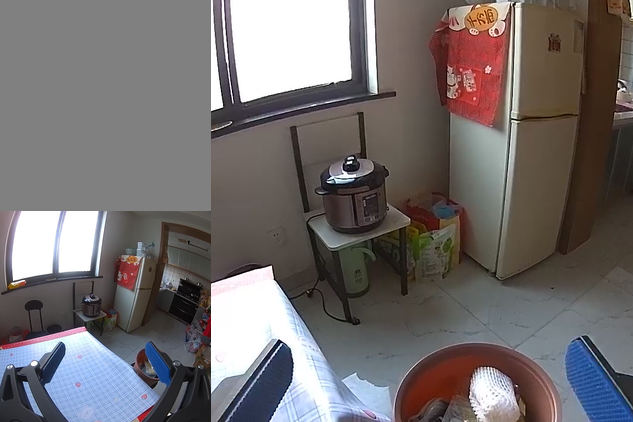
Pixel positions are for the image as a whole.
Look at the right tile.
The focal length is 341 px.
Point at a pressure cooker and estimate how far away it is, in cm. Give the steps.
Location: (353, 194)
Endpoints: (350, 234), (353, 155)
Size in pixels = sqrt((353 - 350)^2 + (234 - 155)^2) = 79 px
Real size: about 32.1 cm
Depth = focal length * real size / size in pixels = 341 * 32.1 / 79 = 138.6 cm
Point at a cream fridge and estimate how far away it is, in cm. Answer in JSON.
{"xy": [525, 142], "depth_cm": 135.8}
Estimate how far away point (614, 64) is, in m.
1.427
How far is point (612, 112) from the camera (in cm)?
160.3
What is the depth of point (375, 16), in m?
1.321
